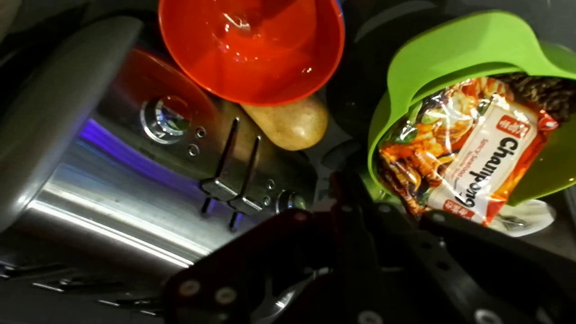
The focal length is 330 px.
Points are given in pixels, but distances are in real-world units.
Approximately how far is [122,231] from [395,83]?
0.692 ft

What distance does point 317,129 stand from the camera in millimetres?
315

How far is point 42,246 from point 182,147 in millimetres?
112

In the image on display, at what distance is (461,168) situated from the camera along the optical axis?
0.291m

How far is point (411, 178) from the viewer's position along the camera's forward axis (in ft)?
0.975

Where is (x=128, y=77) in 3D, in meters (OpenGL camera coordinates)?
(-0.118, 0.063, -0.242)

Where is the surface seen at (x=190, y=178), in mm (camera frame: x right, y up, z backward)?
(-78, -13, -262)

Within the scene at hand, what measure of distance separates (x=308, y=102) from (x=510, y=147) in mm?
182

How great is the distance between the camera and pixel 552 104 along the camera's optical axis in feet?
0.923

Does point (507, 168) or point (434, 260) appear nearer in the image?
point (434, 260)

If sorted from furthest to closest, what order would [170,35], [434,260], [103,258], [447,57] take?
[170,35] → [103,258] → [447,57] → [434,260]

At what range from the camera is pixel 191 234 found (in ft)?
0.835

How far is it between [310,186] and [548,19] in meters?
0.270

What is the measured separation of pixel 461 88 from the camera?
0.901 ft

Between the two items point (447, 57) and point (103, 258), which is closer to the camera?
point (447, 57)

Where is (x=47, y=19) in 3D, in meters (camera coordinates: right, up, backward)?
(-0.228, 0.136, -0.312)

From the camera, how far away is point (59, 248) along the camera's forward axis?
21.9 centimetres

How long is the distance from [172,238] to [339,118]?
21.8 centimetres

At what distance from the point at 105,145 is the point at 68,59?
8.7cm

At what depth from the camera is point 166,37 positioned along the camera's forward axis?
0.833 ft

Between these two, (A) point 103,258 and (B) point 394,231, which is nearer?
(B) point 394,231

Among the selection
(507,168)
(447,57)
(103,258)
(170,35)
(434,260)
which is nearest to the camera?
(434,260)

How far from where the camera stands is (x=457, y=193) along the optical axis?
0.976 ft
